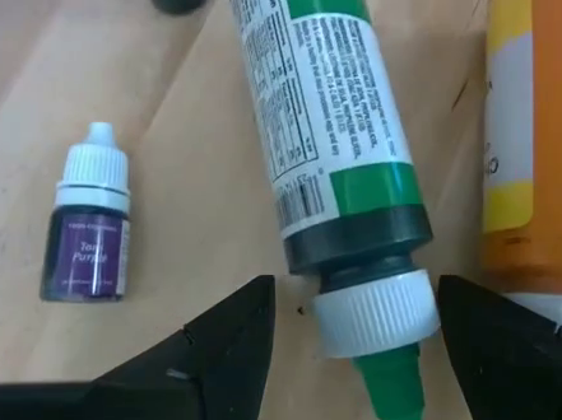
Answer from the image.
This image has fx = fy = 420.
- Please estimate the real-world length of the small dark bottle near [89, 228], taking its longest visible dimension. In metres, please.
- My estimate is 0.048m.
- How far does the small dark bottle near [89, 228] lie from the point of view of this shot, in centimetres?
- Roughly 10.3cm.
